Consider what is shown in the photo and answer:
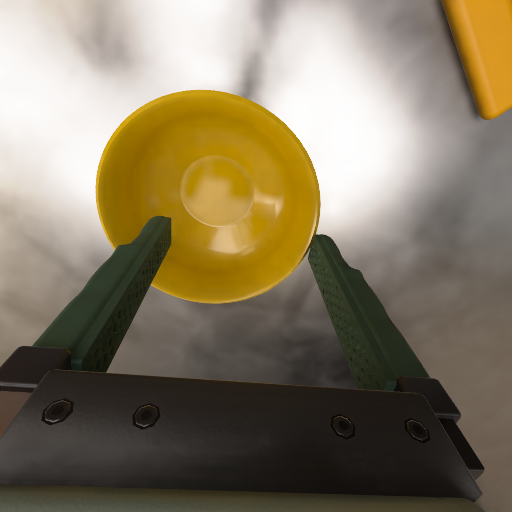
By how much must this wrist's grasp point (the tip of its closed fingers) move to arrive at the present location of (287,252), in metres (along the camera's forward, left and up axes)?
(0.014, -0.028, -0.008)

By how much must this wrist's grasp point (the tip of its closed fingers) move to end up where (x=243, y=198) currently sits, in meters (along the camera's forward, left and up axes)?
(0.030, 0.001, 0.029)

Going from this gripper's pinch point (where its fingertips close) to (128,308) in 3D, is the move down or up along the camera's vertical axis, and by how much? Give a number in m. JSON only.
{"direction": "down", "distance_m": 0.029}

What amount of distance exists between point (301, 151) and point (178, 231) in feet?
0.335

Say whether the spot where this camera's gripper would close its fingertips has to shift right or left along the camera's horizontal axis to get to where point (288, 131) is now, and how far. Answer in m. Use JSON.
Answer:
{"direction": "right", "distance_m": 0.023}

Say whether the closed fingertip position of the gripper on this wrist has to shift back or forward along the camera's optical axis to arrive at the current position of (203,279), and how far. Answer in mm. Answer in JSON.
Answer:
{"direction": "forward", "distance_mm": 28}

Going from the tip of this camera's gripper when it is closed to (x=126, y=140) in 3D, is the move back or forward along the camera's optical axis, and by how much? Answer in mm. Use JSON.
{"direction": "back", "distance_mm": 25}

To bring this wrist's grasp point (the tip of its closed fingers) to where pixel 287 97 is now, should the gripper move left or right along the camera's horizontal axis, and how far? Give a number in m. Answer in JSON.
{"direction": "right", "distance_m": 0.027}

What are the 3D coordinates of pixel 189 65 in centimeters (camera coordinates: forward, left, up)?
(16.6, 3.8, 10.9)

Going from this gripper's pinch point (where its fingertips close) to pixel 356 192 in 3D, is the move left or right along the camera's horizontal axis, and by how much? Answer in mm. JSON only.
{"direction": "right", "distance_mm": 79}

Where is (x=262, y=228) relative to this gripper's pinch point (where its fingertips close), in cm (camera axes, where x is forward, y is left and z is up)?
(3.4, -1.2, 0.9)

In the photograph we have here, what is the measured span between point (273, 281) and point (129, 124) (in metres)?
0.113

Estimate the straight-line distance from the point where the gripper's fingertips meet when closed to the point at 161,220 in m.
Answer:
0.046

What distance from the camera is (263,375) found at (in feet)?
0.975

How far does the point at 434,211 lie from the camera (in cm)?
21.5

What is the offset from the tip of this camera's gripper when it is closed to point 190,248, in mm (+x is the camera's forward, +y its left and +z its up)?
(37, 39, -5)

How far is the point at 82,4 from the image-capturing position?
151 millimetres

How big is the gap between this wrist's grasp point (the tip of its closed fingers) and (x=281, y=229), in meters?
0.037

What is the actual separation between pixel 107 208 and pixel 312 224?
0.368ft

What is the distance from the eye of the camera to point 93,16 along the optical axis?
154 millimetres
